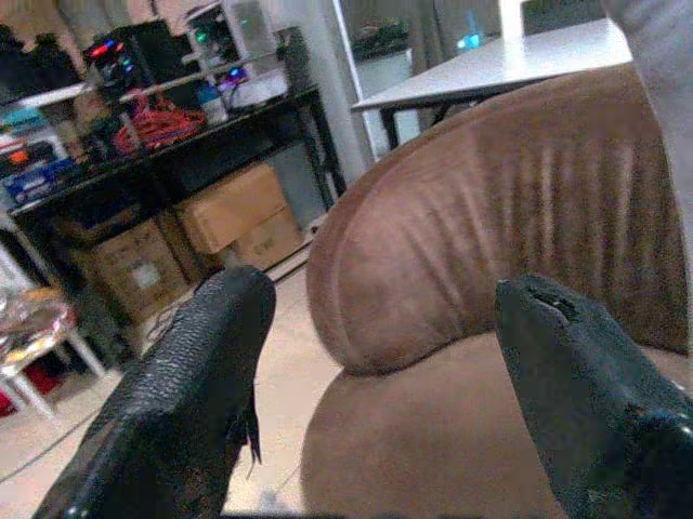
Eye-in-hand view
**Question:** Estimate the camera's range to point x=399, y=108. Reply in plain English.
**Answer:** It's roughly 102.4 centimeters from the lens.

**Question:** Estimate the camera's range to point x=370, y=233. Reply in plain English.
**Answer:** It's roughly 70.8 centimeters from the lens.

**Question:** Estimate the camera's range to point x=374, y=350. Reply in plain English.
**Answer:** It's roughly 73.0 centimeters from the lens.

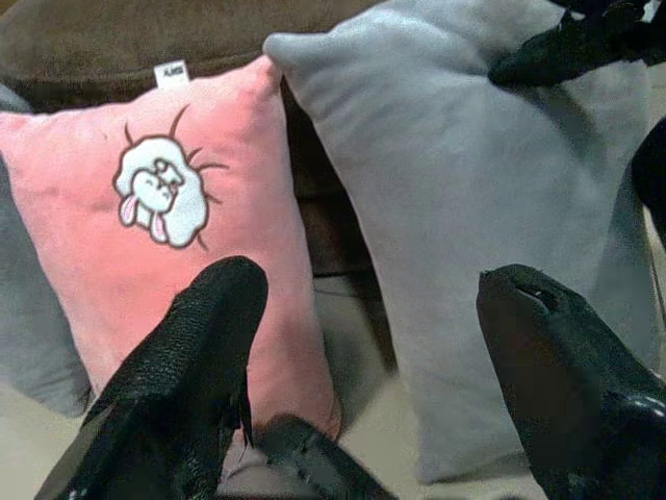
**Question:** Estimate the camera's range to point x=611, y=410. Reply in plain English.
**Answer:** It's roughly 5.9 centimeters from the lens.

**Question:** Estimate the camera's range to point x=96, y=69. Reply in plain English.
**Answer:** It's roughly 40.0 centimeters from the lens.

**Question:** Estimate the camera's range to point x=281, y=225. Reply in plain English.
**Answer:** It's roughly 36.2 centimeters from the lens.

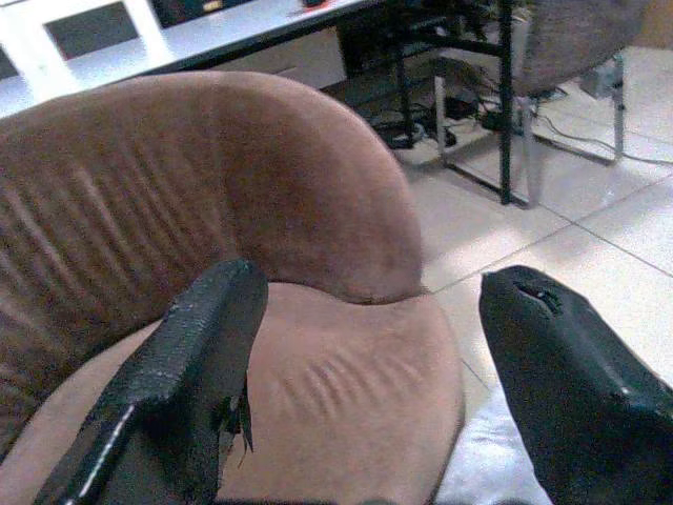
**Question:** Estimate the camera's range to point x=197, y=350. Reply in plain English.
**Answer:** It's roughly 6.5 centimeters from the lens.

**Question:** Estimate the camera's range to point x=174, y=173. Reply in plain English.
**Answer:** It's roughly 69.4 centimeters from the lens.

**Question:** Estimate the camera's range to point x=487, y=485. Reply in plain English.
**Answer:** It's roughly 44.5 centimeters from the lens.

